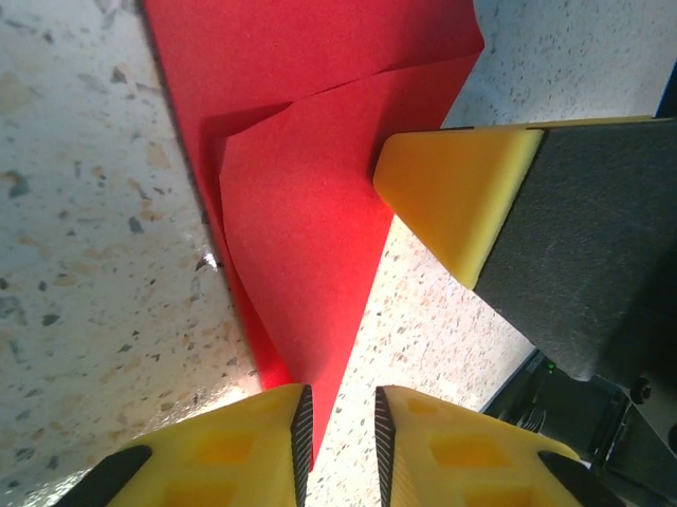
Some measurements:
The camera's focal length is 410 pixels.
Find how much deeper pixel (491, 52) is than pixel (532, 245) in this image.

About 5.4 centimetres.

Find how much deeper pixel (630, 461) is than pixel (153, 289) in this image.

About 23.1 centimetres.

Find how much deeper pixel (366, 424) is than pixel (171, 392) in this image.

About 7.7 centimetres.

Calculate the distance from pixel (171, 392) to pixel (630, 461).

About 36.0 centimetres.

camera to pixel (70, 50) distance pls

About 5.4 centimetres.

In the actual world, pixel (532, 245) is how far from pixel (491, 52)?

About 8.7 centimetres.

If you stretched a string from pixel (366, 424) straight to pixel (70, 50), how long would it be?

About 15.1 centimetres.

